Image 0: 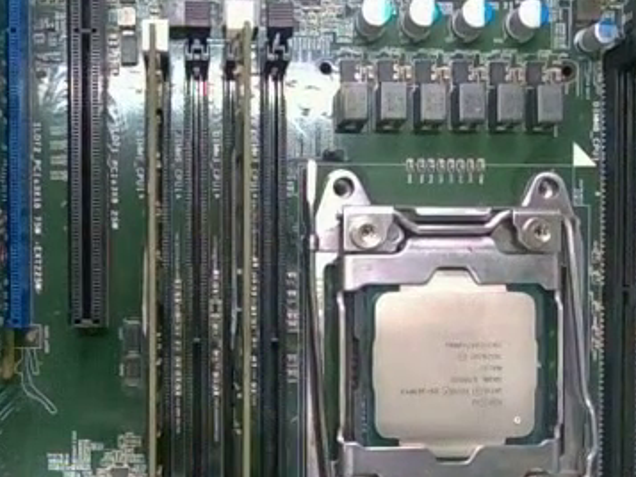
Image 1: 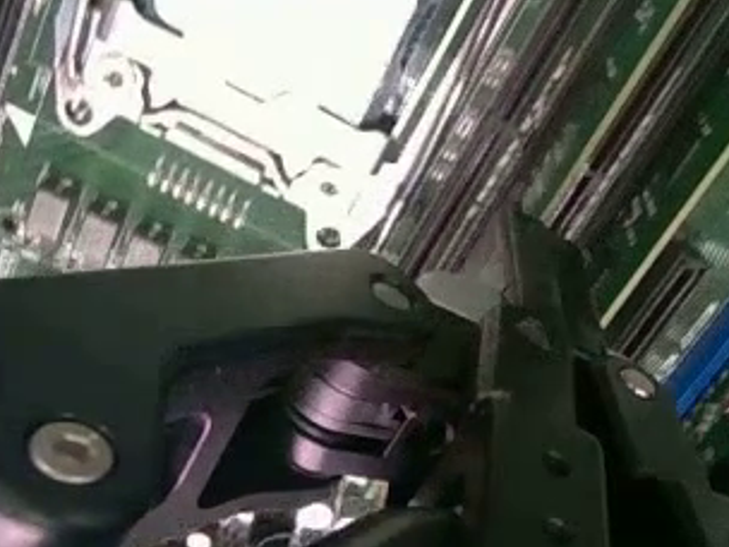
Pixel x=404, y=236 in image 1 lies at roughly 20.3 cm from the camera.
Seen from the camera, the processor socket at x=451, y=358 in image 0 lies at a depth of 18.9 cm.
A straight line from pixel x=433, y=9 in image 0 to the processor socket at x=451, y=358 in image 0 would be 9.0 cm long.
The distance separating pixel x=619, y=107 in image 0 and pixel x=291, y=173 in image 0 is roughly 9.0 cm.
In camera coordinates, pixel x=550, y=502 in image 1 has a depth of 8.8 cm.
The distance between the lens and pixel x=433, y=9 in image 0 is 19.4 cm.
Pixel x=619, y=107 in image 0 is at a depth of 20.5 cm.
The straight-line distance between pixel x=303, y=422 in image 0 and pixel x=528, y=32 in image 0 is 11.9 cm.
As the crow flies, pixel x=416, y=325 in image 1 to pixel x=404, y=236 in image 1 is 8.6 cm.
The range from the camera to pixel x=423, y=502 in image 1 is 10.5 cm.
